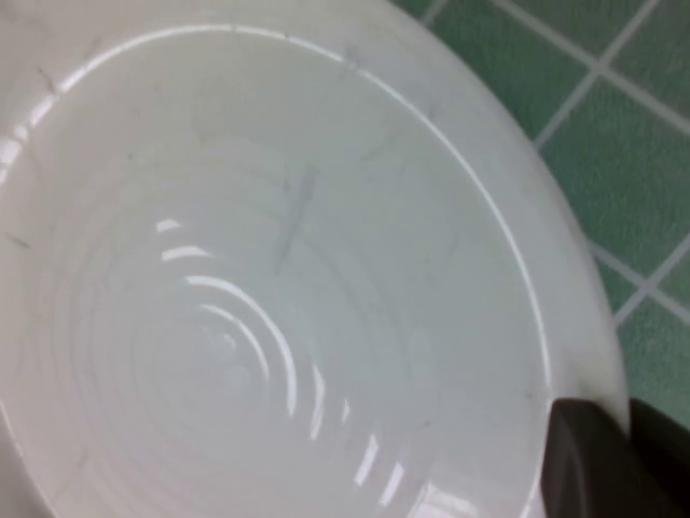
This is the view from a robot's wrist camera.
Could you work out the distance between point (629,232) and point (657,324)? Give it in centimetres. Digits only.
2.8
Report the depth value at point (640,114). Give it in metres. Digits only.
0.188
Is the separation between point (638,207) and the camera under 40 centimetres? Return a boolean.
true
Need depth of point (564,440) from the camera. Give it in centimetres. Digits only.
10.2
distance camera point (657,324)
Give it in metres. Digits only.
0.191
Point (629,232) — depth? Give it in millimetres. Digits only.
191
